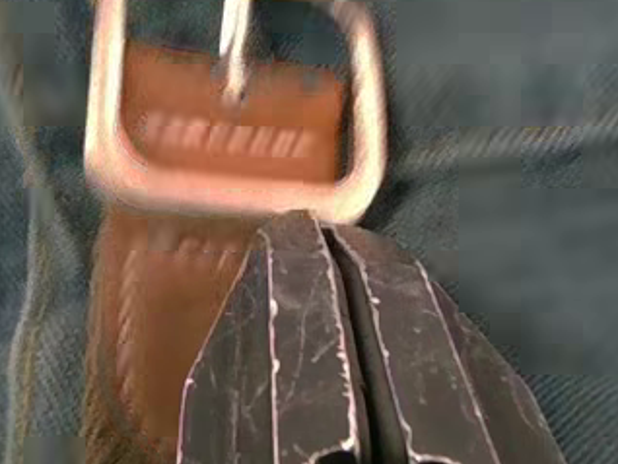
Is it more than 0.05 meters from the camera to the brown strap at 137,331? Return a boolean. true
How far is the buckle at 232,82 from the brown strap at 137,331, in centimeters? 3.8 centimeters
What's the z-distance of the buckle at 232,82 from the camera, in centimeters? 10.9 centimeters
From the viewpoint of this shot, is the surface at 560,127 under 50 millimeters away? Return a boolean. false
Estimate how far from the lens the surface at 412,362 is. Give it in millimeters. 70 millimeters
